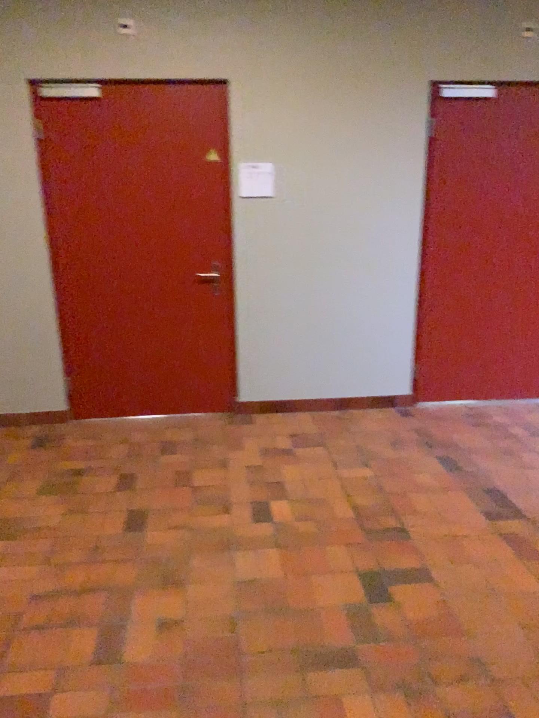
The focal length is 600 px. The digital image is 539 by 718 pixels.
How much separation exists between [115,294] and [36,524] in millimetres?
1638

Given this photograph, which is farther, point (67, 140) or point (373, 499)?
point (67, 140)

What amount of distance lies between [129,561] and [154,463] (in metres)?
0.97

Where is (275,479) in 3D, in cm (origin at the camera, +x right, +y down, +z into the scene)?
(4, 71, 330)

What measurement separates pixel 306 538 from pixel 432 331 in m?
2.07

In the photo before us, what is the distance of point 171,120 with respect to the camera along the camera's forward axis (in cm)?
371

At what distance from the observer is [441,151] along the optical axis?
392 cm

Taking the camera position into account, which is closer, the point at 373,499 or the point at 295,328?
the point at 373,499

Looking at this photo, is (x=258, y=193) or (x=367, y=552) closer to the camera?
(x=367, y=552)

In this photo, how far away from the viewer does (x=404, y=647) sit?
82.3 inches

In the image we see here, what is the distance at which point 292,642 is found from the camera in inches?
83.7

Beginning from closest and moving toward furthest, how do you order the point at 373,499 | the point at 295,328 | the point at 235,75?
the point at 373,499
the point at 235,75
the point at 295,328

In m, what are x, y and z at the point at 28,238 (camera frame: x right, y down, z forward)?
(-1.53, -0.72, 3.81)

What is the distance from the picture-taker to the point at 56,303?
392 cm

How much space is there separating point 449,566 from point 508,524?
503mm

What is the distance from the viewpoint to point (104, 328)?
402 centimetres

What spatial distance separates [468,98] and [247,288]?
6.17 feet

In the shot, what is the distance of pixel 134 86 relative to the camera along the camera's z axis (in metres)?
3.62

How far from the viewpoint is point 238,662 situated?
2033mm

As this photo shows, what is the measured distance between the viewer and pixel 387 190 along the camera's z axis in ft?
12.9

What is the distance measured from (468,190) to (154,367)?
2.45 metres

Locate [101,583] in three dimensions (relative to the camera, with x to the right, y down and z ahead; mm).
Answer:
(-685, 952, 2449)

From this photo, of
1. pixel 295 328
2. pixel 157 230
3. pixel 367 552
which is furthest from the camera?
pixel 295 328
